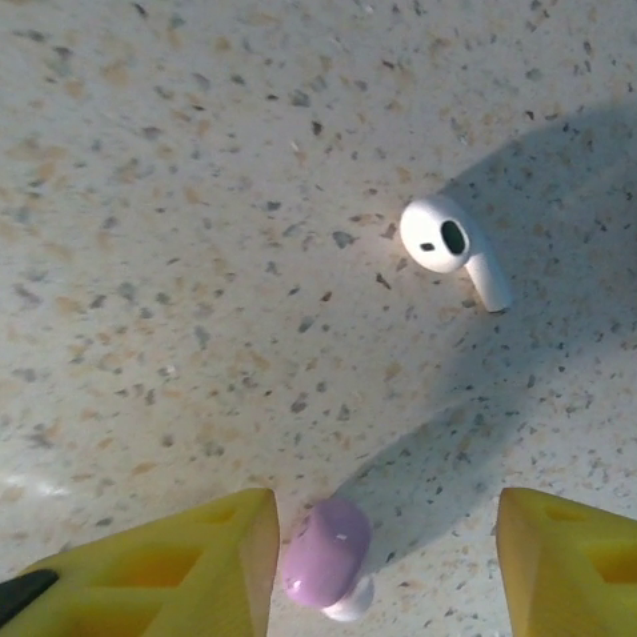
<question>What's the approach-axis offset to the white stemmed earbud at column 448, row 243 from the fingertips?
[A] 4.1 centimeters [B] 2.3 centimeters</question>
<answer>[B] 2.3 centimeters</answer>
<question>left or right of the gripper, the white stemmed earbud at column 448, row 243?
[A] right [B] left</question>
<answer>[A] right</answer>
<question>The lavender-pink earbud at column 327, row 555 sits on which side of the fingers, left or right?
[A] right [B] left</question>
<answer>[B] left</answer>
